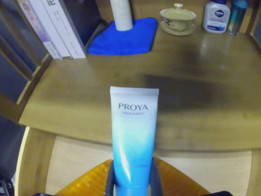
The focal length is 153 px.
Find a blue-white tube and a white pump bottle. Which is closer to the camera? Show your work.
Blue-white tube: at (134, 141), depth: about 11.6 cm
White pump bottle: at (120, 5), depth: about 27.5 cm
Compare the depths: 11.6 < 27.5
Closer: blue-white tube
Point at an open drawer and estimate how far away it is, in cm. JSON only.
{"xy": [206, 171], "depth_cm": 26.0}
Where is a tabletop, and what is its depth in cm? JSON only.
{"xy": [93, 103], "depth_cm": 24.4}
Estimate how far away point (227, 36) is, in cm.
29.9
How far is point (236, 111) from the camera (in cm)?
20.1
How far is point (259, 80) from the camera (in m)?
0.222
